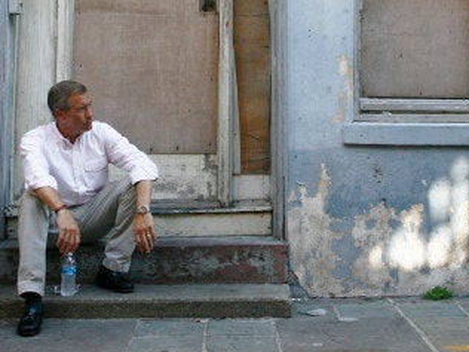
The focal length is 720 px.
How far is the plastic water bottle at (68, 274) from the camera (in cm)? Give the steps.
Endpoints: (69, 252), (68, 296)
Physical size ≈ 26.5 cm
Size in the image = √((69 − 68)² + (296 − 252)²) = 44 px
Depth = focal length × physical size / size in the image = 720 × 26.5 / 44 = 433.6 cm
